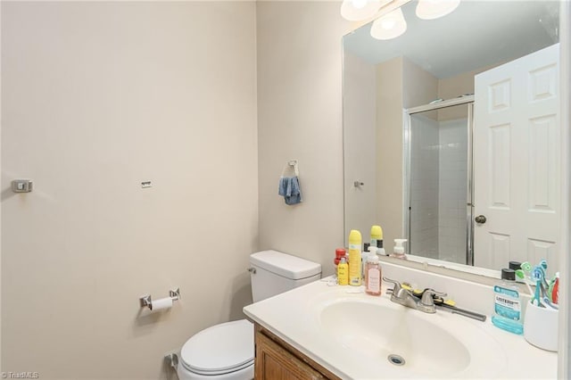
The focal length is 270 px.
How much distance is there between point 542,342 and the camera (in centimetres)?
68

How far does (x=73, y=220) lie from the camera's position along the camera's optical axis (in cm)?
122

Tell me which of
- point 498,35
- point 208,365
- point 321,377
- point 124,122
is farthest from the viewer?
point 124,122

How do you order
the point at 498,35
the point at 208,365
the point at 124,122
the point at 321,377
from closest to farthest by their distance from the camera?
1. the point at 321,377
2. the point at 498,35
3. the point at 208,365
4. the point at 124,122

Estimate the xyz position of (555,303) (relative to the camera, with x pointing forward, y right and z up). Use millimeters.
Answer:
(691, 699, -295)

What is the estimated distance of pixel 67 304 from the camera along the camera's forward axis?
121 centimetres

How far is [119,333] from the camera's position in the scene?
4.40 ft

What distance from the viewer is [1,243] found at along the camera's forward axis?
42.6 inches

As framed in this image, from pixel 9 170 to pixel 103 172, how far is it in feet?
1.05

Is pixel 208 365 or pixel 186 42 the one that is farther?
pixel 186 42

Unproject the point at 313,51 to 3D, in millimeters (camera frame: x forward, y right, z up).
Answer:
(1429, 150, 742)

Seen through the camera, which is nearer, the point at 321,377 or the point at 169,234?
the point at 321,377

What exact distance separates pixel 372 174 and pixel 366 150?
0.12m

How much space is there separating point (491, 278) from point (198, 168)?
1.45 metres

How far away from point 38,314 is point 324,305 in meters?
1.23

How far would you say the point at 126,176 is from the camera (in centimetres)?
135

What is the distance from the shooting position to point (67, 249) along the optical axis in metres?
1.21

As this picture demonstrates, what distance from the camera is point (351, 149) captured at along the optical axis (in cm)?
130

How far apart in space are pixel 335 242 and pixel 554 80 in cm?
97

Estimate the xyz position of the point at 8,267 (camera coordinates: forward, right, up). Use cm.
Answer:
(109, -113, -32)

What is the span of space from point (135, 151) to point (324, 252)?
3.64ft

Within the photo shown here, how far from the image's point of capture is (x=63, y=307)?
1.21 meters

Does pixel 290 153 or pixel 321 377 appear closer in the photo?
pixel 321 377
